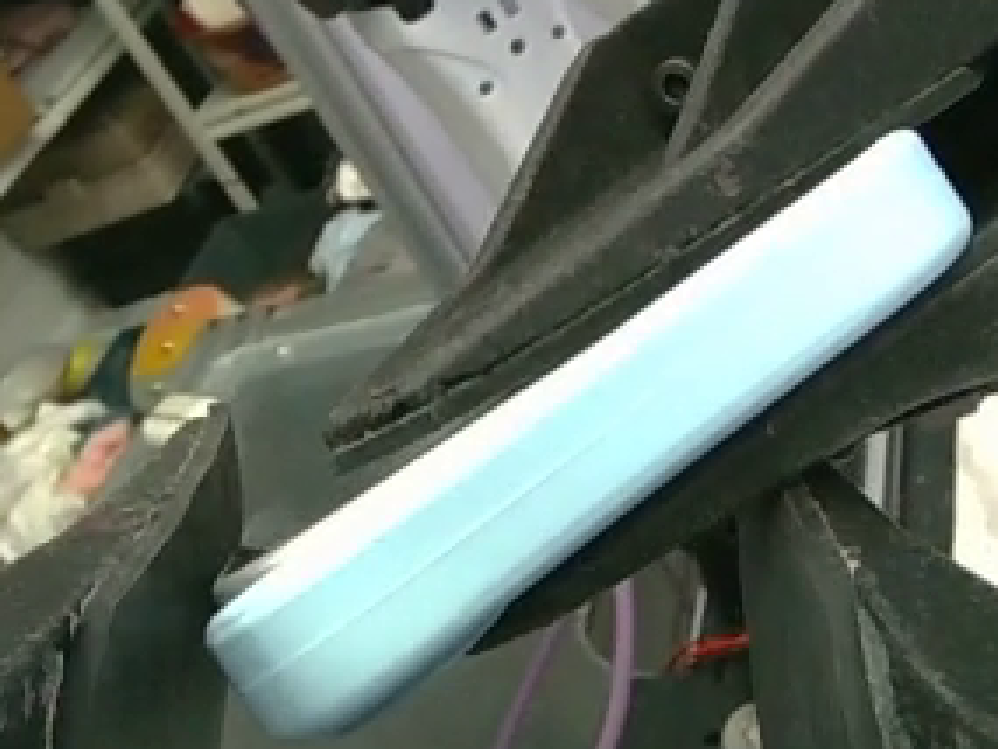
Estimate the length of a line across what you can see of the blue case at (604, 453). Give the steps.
Actual span ≈ 1.1 cm
Endpoints: (552, 375), (636, 499)
Span in the image = sqrt((636 - 552)^2 + (499 - 375)^2) = 150 px
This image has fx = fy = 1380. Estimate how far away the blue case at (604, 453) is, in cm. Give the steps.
Distance from the camera = focal length * actual span / span in the image = 1380 * 1.1 / 150 = 10.1 cm
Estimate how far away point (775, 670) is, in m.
0.081
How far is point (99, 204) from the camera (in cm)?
275.6
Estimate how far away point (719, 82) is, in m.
0.140
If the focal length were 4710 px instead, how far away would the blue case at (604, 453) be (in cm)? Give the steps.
Distance from the camera = focal length * actual span / span in the image = 4710 * 1.1 / 150 = 34.5 cm
